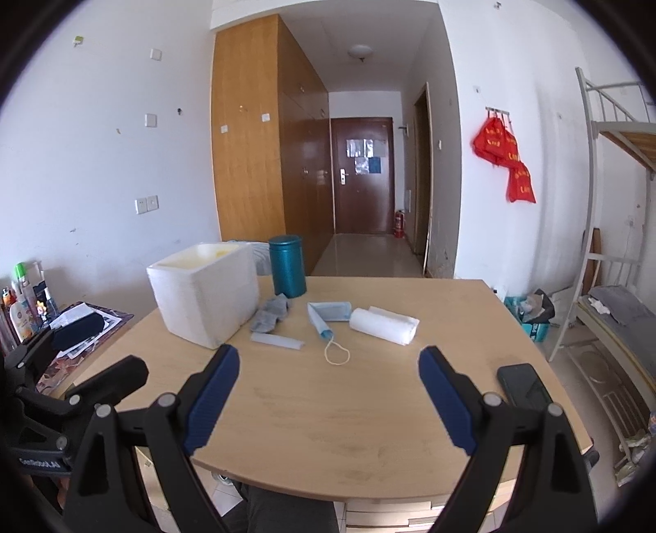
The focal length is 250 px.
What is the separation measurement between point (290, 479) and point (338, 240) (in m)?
3.886

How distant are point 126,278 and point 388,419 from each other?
1.388 meters

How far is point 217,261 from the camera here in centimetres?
42.5

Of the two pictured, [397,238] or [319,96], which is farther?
[397,238]

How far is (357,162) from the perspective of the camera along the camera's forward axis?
3.863 meters

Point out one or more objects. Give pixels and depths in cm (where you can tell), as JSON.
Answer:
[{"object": "crumpled gray sock", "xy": [271, 316], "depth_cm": 50.6}, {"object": "white roll", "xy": [383, 325], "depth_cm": 44.5}, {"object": "folded blue face mask", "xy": [326, 316]}, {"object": "small clear plastic strip", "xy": [277, 341]}, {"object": "teal can", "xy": [287, 267], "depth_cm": 60.5}, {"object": "black phone", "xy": [525, 386], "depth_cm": 27.6}]

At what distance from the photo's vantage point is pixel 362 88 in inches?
126.84

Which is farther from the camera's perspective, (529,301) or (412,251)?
(412,251)

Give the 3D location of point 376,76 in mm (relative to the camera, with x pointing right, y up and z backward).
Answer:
(691, 2913, -2699)

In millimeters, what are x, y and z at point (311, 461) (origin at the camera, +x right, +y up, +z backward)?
(-20, -213, -239)

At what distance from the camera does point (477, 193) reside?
1.437 meters

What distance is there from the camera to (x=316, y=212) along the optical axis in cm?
293.4

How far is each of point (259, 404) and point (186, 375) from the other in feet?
0.514

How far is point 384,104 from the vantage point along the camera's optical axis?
338.0 cm

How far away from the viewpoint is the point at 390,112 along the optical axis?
3.426m

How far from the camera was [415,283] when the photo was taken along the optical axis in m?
0.671

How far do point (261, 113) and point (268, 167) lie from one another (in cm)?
43.9

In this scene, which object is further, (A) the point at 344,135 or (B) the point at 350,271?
(A) the point at 344,135
